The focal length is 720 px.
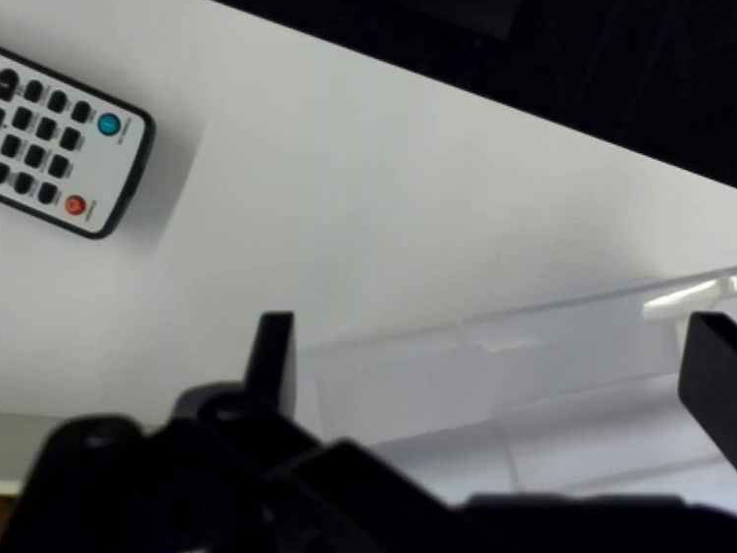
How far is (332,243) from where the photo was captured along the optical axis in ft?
0.92

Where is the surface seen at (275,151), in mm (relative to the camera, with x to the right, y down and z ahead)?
(-36, -48, 275)

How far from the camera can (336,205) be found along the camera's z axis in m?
0.28

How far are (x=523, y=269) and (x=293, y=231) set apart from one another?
9.3cm

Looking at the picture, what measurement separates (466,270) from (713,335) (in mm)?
145

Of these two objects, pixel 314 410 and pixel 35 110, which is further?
pixel 314 410

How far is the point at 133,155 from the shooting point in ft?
0.82

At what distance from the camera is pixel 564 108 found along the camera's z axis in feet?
3.34

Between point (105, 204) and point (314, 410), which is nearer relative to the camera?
point (105, 204)

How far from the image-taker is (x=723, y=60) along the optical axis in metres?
1.02

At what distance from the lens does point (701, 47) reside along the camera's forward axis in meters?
1.02

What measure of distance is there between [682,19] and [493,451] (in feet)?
3.36

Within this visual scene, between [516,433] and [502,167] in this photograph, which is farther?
[502,167]

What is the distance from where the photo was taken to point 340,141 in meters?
0.28

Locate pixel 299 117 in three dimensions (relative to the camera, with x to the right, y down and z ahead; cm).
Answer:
(-2.7, -6.1, 27.4)

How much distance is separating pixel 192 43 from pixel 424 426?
175 millimetres

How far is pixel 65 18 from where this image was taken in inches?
10.29

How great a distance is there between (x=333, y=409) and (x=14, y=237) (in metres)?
0.14

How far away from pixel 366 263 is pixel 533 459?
133 millimetres

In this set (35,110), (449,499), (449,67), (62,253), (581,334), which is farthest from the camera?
(449,67)

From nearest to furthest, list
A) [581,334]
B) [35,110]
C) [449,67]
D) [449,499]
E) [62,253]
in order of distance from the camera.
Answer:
[449,499], [35,110], [62,253], [581,334], [449,67]

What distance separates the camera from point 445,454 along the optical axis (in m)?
0.17

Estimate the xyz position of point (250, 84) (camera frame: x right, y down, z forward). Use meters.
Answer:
(-0.045, -0.073, 0.271)
